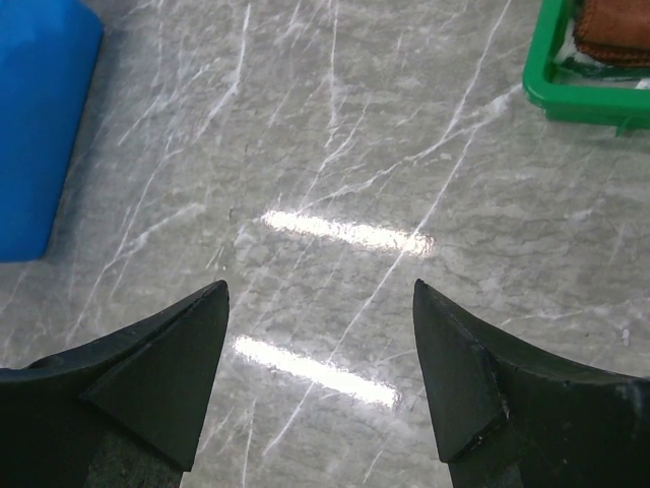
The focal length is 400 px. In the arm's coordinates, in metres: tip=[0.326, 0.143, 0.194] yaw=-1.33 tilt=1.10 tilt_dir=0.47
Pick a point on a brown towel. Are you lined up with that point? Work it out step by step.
Brown towel: pixel (612, 27)
Spot straight below the gripper: (425, 302)
Gap right in the picture ≈ 0.129 m
Gap up in the picture ≈ 0.157 m
Picture right, in the arm's axes = (cos(yaw), sin(yaw)) = (cos(-1.33), sin(-1.33)) = (0.238, -0.971)
Picture up, in the arm's axes = (-sin(yaw), cos(yaw)) = (0.971, 0.238)
Move = gap right × picture right + gap up × picture up = 0.129 × (0.238, -0.971) + 0.157 × (0.971, 0.238) = (0.183, -0.088) m
New position = tip + move = (0.326, 0.143) + (0.183, -0.088) = (0.509, 0.055) m
Distance to move = √(0.183² + (-0.088)²) = 0.203 m
Lined up (within 0.02 m)? 0.203 ≥ 0.02, so no
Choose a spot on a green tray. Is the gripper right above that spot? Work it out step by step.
Green tray: pixel (603, 106)
Spot straight below the gripper: (425, 302)
Gap right in the picture ≈ 0.121 m
Gap up in the picture ≈ 0.109 m
Picture right, in the arm's axes = (cos(yaw), sin(yaw)) = (cos(-1.33), sin(-1.33)) = (0.238, -0.971)
Picture up, in the arm's axes = (-sin(yaw), cos(yaw)) = (0.971, 0.238)
Move = gap right × picture right + gap up × picture up = 0.121 × (0.238, -0.971) + 0.109 × (0.971, 0.238) = (0.135, -0.092) m
New position = tip + move = (0.326, 0.143) + (0.135, -0.092) = (0.461, 0.051) m
Distance to move = √(0.135² + (-0.092)²) = 0.163 m
Lined up (within 0.02 m)? 0.163 ≥ 0.02, so no
